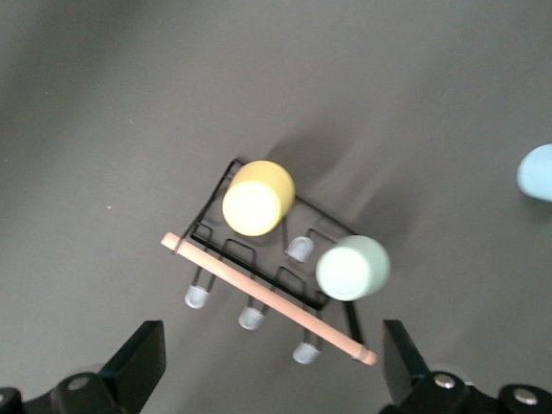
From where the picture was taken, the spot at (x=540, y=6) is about 44.4 cm away.
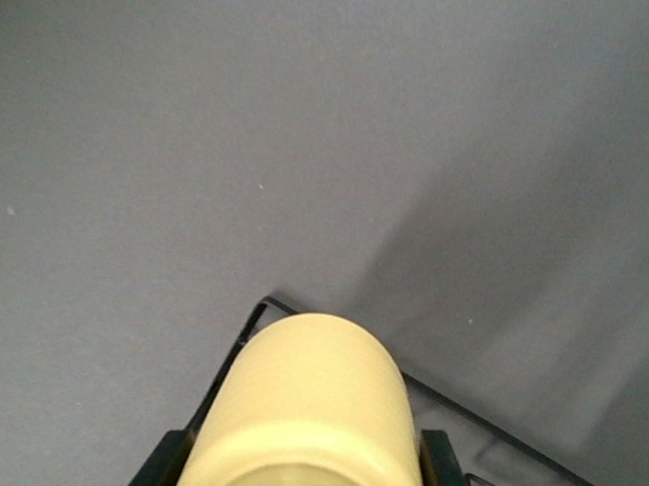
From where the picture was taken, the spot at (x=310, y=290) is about 29.7 cm away.
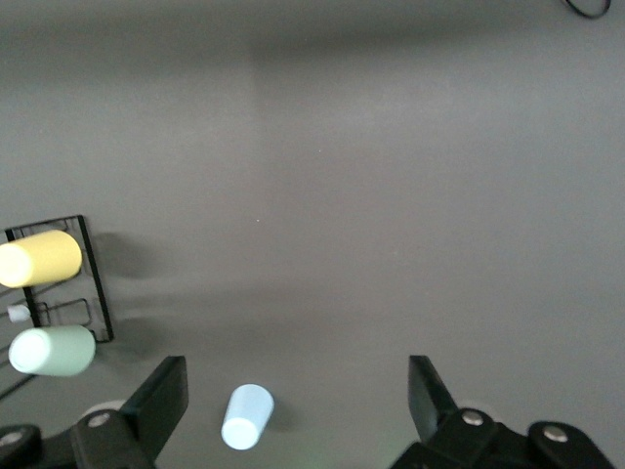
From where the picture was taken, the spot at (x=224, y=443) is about 69.4 cm away.
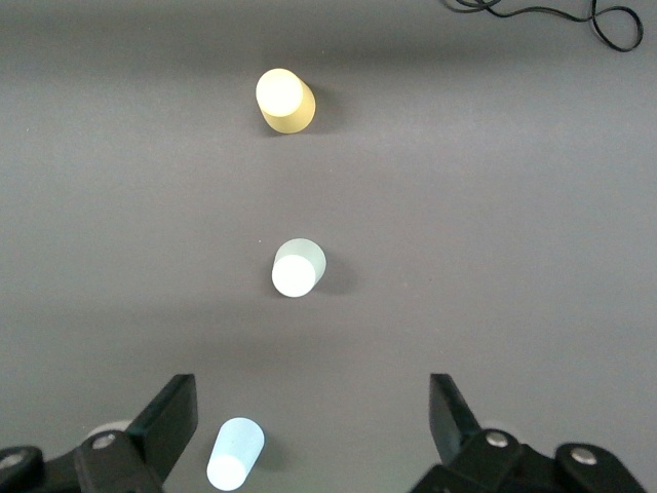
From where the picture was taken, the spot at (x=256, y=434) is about 63.1 cm away.
